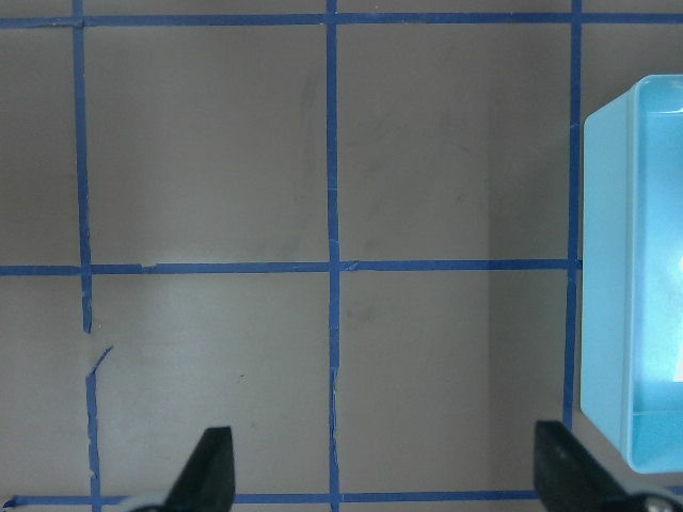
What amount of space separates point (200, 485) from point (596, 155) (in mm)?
461

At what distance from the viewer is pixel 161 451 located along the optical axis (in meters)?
0.50

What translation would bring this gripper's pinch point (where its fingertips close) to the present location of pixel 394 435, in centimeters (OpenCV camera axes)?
(3.6, 12.7, 34.4)

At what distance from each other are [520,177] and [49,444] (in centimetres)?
54.5

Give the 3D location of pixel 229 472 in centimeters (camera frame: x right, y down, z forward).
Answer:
(-3.4, 6.3, 14.2)

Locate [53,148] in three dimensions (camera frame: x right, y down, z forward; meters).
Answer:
(-0.286, -0.101, 0.477)

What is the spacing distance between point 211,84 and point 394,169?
0.636 feet

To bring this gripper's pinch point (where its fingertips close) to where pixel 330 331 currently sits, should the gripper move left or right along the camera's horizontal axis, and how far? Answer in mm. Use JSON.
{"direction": "left", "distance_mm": 29}

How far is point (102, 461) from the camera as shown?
0.50 meters

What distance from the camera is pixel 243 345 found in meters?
0.49

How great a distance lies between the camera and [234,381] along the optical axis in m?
0.50

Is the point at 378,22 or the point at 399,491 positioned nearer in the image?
the point at 378,22

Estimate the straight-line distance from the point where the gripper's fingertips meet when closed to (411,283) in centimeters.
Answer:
33.8

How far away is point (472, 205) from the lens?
0.49m

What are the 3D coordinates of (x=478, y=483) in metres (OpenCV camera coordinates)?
(0.135, 0.239, 0.508)

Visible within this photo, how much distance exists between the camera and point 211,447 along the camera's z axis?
5.10 inches

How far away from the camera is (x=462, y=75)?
1.567ft

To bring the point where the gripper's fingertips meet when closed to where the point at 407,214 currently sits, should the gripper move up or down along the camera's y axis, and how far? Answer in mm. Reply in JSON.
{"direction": "up", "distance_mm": 97}

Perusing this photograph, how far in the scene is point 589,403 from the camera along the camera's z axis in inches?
18.85

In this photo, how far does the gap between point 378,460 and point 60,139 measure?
449 mm

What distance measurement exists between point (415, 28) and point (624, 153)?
22.2cm

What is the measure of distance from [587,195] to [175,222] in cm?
40.3

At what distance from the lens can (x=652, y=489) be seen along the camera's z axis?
1.687 ft

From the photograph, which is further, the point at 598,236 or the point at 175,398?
the point at 175,398
